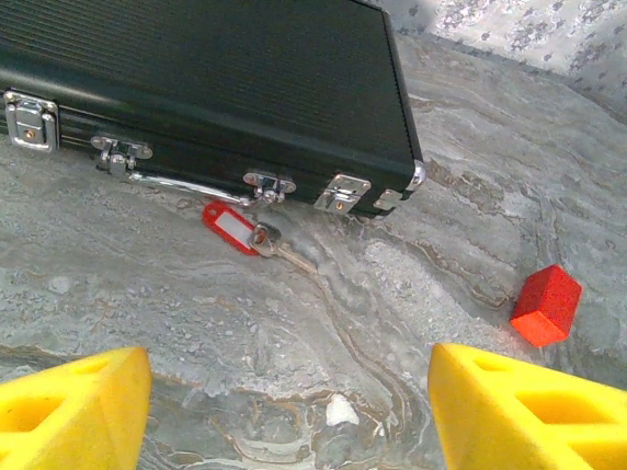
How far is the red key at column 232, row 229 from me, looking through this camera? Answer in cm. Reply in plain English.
About 29.4 cm.
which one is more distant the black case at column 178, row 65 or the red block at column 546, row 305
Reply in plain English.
The red block sits farther back.
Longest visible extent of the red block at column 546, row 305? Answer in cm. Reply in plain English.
It's about 6.8 cm long.
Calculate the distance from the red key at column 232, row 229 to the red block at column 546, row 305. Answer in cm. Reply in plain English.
It's about 24.5 cm.
